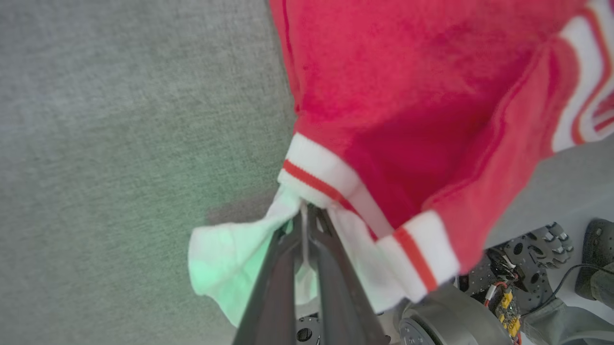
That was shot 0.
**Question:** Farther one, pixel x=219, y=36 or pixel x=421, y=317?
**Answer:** pixel x=421, y=317

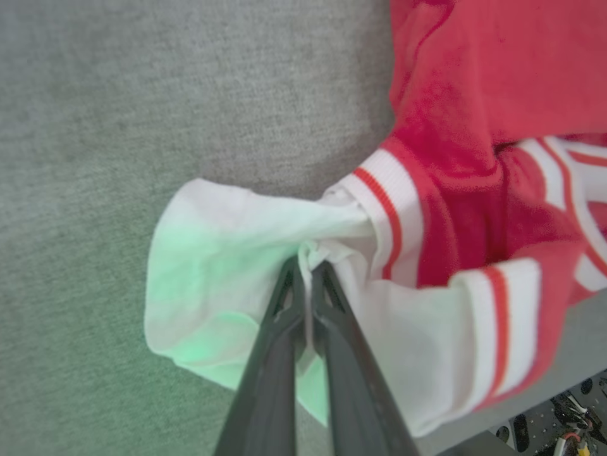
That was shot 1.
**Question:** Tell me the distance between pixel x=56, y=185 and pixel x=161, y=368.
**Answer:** 7.2 centimetres

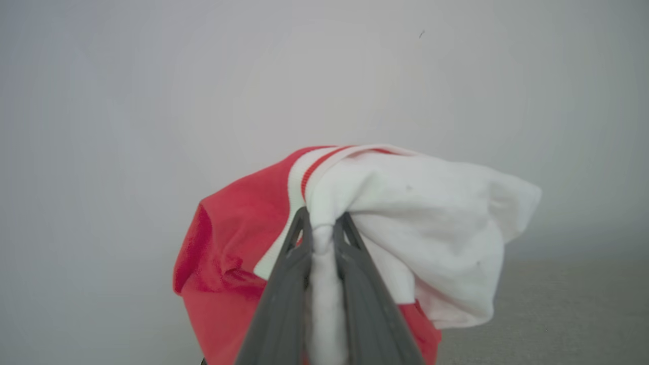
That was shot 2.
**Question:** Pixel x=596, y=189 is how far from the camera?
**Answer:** 39.8 centimetres

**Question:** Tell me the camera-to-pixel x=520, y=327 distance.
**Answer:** 33.4 centimetres

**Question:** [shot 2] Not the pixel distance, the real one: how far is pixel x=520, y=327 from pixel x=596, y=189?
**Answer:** 27.4 centimetres

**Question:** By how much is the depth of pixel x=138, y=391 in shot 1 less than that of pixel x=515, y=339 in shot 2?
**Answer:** 20.9 centimetres

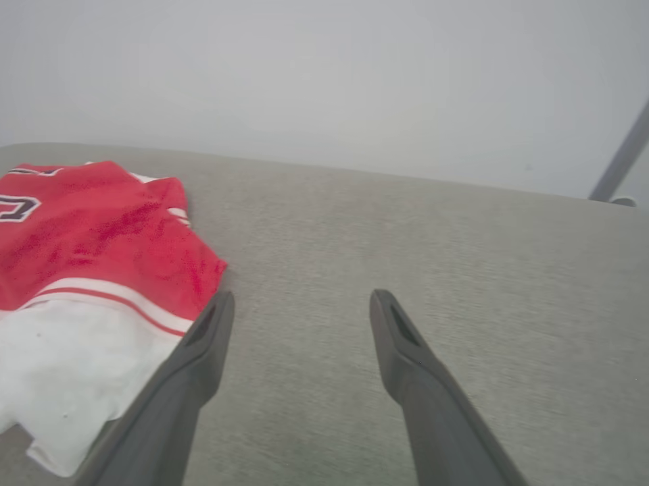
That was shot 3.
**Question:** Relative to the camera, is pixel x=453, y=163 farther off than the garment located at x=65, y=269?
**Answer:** yep

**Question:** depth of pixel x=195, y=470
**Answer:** 17.2 centimetres

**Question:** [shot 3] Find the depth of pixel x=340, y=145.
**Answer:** 56.7 centimetres

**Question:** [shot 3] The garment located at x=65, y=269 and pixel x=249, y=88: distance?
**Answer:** 43.0 centimetres

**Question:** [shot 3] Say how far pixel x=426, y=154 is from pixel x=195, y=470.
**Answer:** 51.6 centimetres

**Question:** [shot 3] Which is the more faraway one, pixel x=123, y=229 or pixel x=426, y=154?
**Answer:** pixel x=426, y=154

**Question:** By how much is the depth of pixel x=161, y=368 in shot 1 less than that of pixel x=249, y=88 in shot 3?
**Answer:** 41.7 centimetres

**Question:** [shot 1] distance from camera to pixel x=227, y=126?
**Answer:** 10.8 centimetres

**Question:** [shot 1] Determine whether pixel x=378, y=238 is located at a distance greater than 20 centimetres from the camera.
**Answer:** nope

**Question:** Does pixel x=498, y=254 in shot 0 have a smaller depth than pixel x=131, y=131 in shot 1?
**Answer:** nope

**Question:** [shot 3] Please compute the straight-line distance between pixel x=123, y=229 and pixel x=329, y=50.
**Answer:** 39.9 centimetres

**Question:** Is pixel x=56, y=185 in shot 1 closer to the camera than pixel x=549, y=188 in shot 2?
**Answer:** yep

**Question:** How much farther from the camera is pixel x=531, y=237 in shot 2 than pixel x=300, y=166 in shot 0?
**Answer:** 37.0 centimetres

